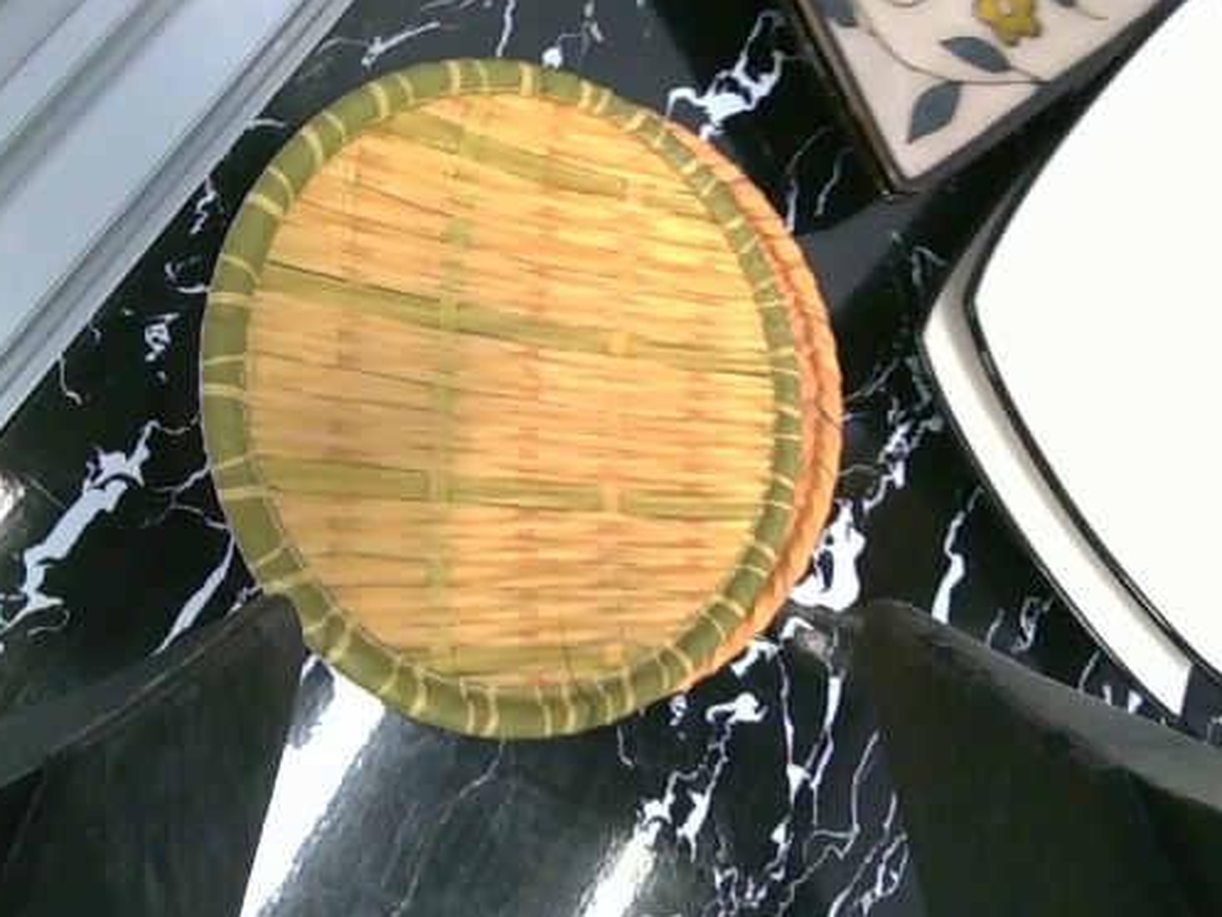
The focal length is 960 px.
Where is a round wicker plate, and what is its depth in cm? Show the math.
Location: (524, 409)
Edge pixels: (521, 65), (521, 736)
Apparent size = 736 - 65 = 671 px
Actual size ≈ 17.6 cm
Distance from the camera = focal length * actual size / apparent size = 960 * 17.6 / 671 = 25.2 cm
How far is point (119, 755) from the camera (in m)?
0.090
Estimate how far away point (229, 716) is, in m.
0.117
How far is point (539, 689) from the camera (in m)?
0.257
